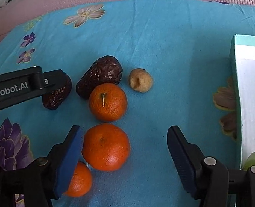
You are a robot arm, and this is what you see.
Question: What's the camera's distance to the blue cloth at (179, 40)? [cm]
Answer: 19.4 centimeters

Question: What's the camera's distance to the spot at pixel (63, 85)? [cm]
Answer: 17.4 centimeters

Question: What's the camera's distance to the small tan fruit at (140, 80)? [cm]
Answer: 15.7 centimeters

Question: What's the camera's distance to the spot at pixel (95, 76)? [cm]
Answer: 16.4 centimeters

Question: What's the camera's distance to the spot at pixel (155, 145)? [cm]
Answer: 13.7 centimeters

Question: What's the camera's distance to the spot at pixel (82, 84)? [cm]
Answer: 17.3 centimeters

